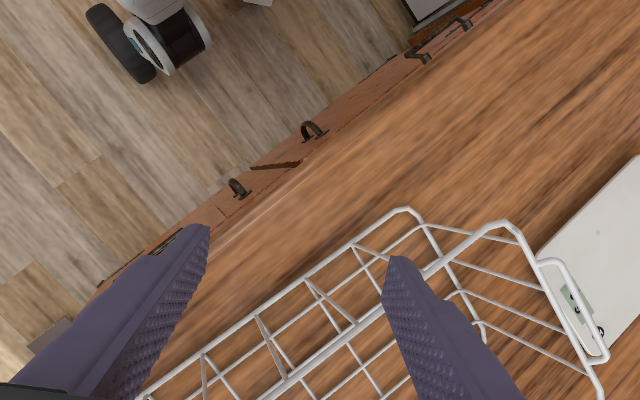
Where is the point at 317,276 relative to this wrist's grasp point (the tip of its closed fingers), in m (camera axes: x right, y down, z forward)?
(0.008, 0.049, 0.240)

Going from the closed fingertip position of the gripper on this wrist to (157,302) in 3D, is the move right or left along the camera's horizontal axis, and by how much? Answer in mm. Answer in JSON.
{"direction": "left", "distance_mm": 37}

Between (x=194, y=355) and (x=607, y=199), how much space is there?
0.509 metres

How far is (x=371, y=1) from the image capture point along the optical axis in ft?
4.623

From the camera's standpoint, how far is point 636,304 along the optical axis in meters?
0.555

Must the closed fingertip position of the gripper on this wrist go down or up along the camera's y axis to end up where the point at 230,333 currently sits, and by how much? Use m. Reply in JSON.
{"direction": "down", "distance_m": 0.098}

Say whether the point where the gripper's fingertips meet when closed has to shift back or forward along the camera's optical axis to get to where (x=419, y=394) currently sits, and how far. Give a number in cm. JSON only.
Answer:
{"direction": "back", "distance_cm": 6.4}

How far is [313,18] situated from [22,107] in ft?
2.817

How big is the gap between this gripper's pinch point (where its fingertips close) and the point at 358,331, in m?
0.110

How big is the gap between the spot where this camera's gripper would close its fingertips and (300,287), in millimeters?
243

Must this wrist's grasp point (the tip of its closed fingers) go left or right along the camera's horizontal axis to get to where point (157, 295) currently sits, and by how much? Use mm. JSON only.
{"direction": "left", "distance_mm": 38}

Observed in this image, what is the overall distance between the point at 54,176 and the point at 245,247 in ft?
3.267

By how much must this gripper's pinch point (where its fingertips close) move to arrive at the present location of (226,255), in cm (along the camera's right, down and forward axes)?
(-8.0, 2.3, 21.2)

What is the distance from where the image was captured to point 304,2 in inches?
52.96

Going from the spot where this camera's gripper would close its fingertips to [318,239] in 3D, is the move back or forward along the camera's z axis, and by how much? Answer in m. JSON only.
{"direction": "forward", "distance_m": 0.238}

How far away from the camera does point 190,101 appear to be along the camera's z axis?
1.263 m

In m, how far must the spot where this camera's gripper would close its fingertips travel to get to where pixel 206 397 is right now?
0.183

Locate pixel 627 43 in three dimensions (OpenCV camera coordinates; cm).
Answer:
(39.1, -19.9, 55.0)

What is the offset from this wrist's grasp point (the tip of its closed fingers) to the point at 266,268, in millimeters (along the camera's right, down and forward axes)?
(-43, 38, 224)

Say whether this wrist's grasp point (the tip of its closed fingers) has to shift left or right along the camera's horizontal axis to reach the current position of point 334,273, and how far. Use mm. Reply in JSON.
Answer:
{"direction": "right", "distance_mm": 26}
